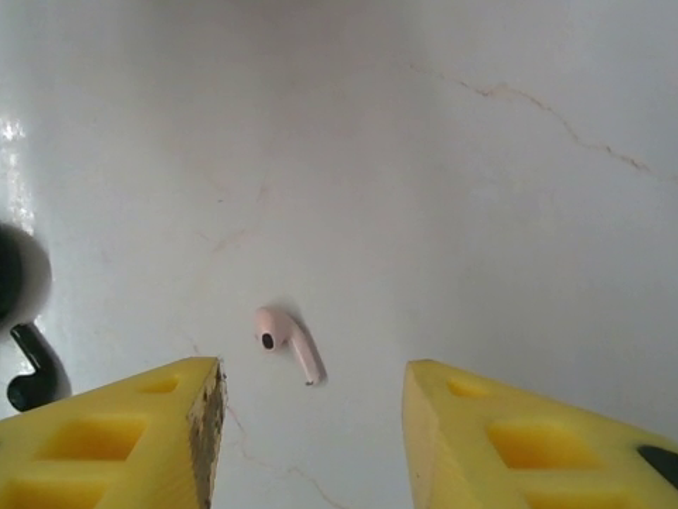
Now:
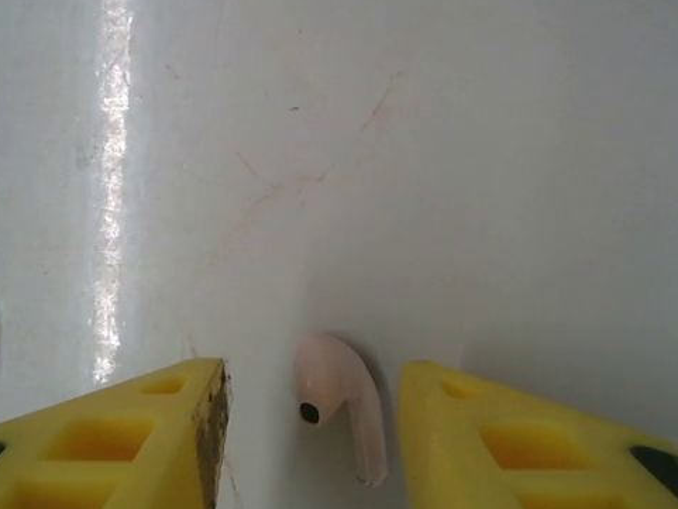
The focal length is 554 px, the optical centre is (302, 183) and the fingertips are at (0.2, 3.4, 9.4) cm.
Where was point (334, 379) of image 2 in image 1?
[278, 325]
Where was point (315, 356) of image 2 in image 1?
[264, 312]
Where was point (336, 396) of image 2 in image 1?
[280, 334]
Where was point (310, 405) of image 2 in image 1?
[268, 334]
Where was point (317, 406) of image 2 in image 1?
[272, 336]
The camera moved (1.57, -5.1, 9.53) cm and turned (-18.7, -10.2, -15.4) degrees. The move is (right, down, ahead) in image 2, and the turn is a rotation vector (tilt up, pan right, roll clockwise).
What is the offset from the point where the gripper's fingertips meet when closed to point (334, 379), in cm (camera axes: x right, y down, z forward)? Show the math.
Same point in image 1: (278, 325)
Lens distortion: small
Without the rotation = (278, 325) rotated by (18.7, 10.2, 15.4) degrees = (364, 145)
Parallax in y = 145 - 379 = -234 px
Pixels from centre = 145 - 183 = -38 px
Depth = (focal length * move down - pixels from centre * move ahead) / parallax = (554 * (-5.1) - (-38) * 9.53) / (-234) = (-2825.4 - (-362.14)) / (-234) = -2463.26 / (-234) = 10.5 cm
Right of the camera = (x - centre x) * depth / focal length = (334 - 302) * 10.5 / 554 = 0.6 cm
Down from the camera = (y - centre y) * depth / focal length = (379 - 183) * 10.5 / 554 = 3.7 cm
Offset = (right, down, depth) - fingertips = (0.6, 3.7, 10.5) - (0.2, 3.4, 9.4) = (0.4, 0.3, 1.1) cm
Between the fingers? maybe
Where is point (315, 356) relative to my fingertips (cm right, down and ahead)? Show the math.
Same point in image 1: (264, 312)
Lens distortion: small
Without the rotation = (264, 312) rotated by (18.7, 10.2, 15.4) degrees = (354, 129)
Parallax in y = 129 - 356 = -227 px
Pixels from centre = 129 - 183 = -54 px
Depth = (focal length * move down - pixels from centre * move ahead) / parallax = (554 * (-5.1) - (-54) * 9.53) / (-227) = (-2825.4 - (-514.62)) / (-227) = -2310.78 / (-227) = 10.2 cm
Right of the camera = (x - centre x) * depth / focal length = (315 - 302) * 10.2 / 554 = 0.2 cm
Down from the camera = (y - centre y) * depth / focal length = (356 - 183) * 10.2 / 554 = 3.2 cm
Offset = (right, down, depth) - fingertips = (0.2, 3.2, 10.2) - (0.2, 3.4, 9.4) = (0.0, -0.2, 0.8) cm
Between the fingers? maybe
